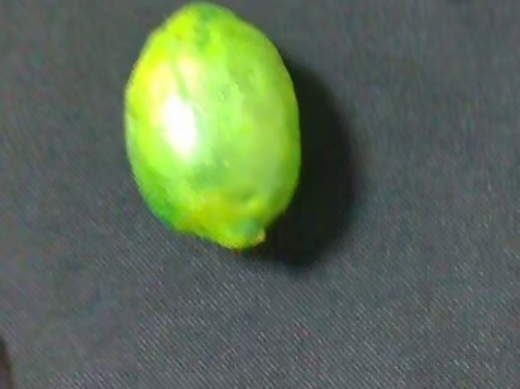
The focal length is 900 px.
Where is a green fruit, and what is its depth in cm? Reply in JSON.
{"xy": [212, 126], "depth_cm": 30.6}
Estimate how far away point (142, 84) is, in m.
0.317
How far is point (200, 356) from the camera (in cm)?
35.6
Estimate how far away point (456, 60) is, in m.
0.363
